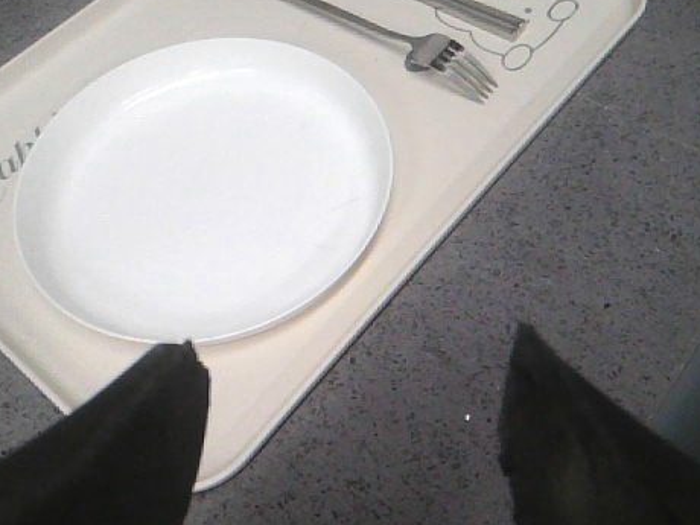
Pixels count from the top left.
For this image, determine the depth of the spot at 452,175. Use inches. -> I'd estimate 14.7 inches.
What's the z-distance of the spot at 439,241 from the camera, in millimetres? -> The camera is 351 millimetres from the spot at 439,241.
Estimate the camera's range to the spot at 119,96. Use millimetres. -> 404 millimetres.
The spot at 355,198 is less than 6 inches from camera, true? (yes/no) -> No.
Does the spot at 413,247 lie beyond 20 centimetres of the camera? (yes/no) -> Yes.
